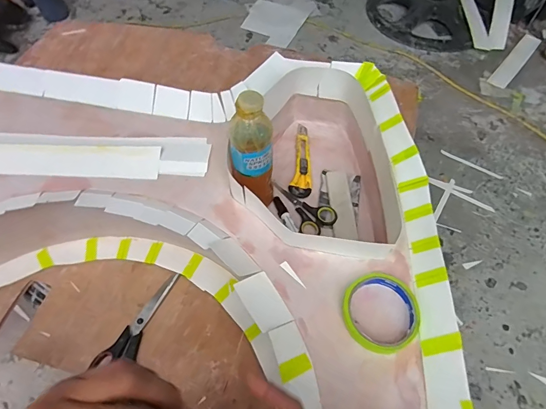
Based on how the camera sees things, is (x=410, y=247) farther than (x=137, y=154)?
No

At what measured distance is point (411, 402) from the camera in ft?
1.255

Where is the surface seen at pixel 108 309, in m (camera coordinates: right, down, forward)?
(-0.261, 0.166, 0.591)

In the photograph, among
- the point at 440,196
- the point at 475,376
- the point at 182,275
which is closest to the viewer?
the point at 182,275

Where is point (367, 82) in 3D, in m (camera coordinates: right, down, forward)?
(0.171, -0.222, 0.659)

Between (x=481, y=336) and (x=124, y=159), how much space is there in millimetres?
802

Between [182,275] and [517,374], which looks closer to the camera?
[182,275]

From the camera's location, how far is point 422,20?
1380mm

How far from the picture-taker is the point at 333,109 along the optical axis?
708mm

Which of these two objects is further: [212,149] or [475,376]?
[475,376]

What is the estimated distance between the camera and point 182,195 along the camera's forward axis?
54.8 centimetres

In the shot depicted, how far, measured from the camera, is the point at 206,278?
0.611 metres

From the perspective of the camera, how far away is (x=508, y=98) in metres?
1.195

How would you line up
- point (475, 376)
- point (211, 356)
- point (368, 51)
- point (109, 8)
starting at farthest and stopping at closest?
point (109, 8)
point (368, 51)
point (475, 376)
point (211, 356)

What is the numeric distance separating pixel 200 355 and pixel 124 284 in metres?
0.178

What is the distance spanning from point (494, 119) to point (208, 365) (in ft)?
3.670

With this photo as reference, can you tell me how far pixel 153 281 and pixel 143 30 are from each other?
733mm

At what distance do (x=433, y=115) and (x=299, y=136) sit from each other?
68.4 cm

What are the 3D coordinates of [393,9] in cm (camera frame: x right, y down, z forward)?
(47.5, -76.9, 142.7)

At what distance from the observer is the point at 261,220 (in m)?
0.511

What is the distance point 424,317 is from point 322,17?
4.394 feet

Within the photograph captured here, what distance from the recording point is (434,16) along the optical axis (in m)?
1.380

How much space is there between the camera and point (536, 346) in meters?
0.770
